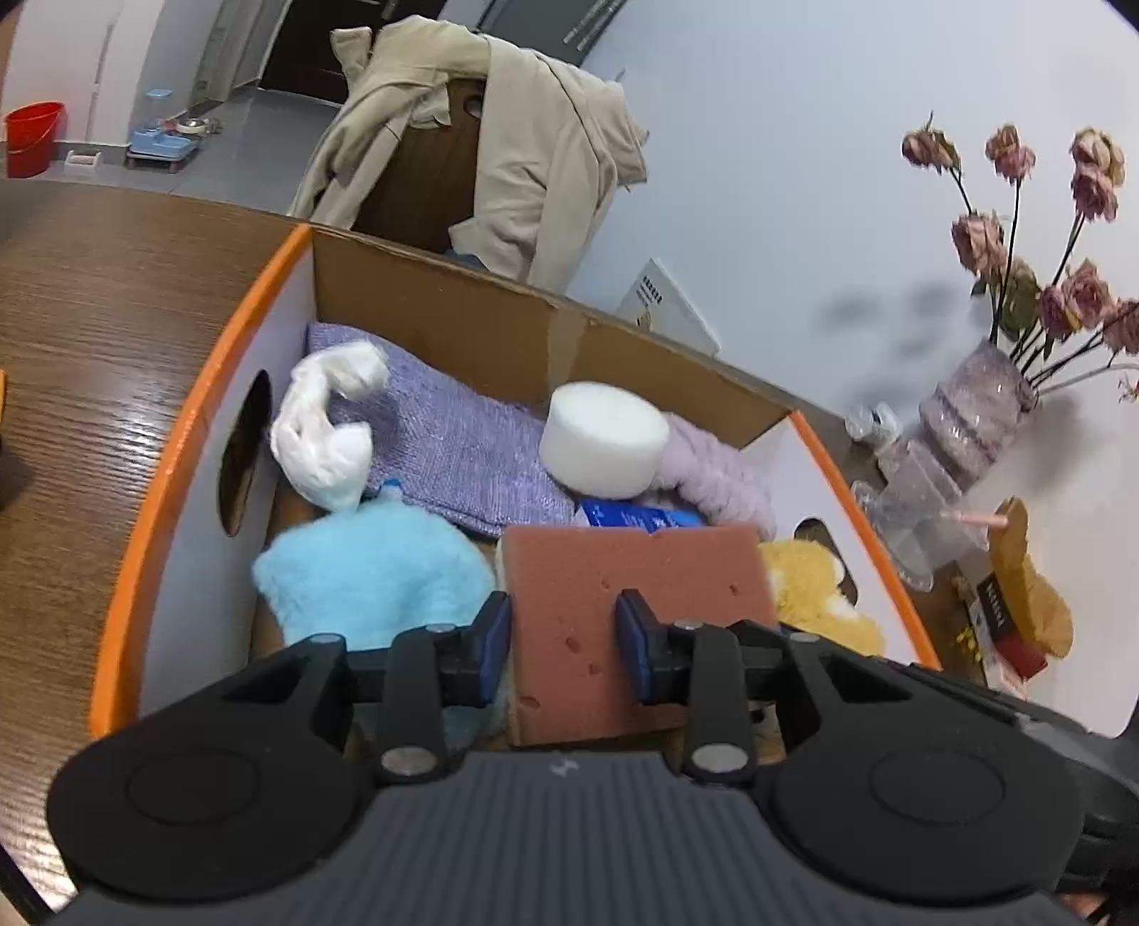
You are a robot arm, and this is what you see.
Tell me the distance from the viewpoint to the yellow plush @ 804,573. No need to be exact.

25 cm.

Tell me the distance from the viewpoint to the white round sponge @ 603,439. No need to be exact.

25 cm.

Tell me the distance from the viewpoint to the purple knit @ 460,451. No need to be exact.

22 cm.

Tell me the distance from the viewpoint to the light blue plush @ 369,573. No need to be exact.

15 cm.

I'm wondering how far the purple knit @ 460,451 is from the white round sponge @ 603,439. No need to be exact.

7 cm.

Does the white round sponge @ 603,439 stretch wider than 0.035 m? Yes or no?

Yes.

